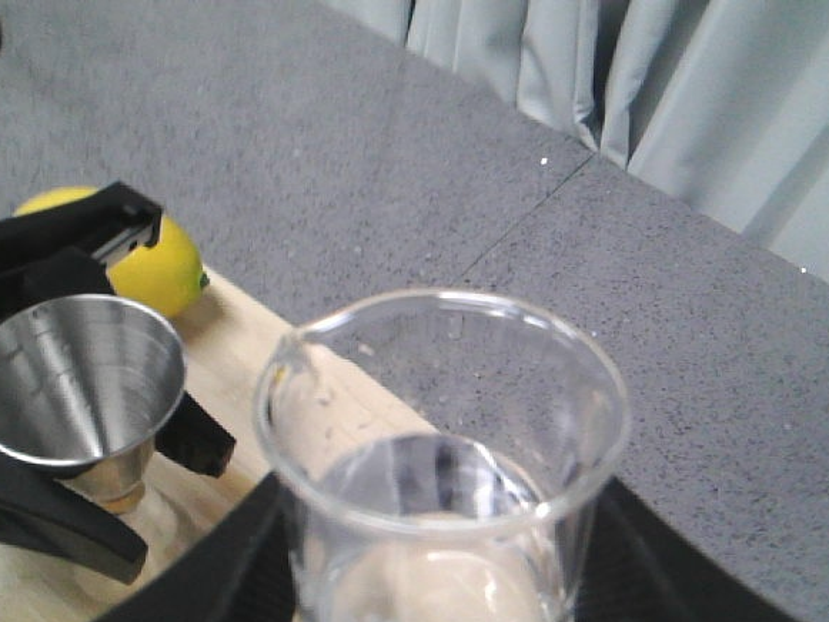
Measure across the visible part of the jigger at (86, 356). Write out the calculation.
Real size ≈ 4.4 cm
Endpoints: (43, 469), (110, 295)
Size in pixels = sqrt((110 - 43)^2 + (469 - 295)^2) = 186 px
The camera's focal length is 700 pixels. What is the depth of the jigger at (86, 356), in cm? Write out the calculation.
Distance = focal length * real size / size in pixels = 700 * 4.4 / 186 = 16.6 cm
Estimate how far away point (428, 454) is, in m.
0.15
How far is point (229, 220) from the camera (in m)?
0.43
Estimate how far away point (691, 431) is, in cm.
40.6
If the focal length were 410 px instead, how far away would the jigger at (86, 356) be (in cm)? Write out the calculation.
Distance = focal length * real size / size in pixels = 410 * 4.4 / 186 = 9.7 cm
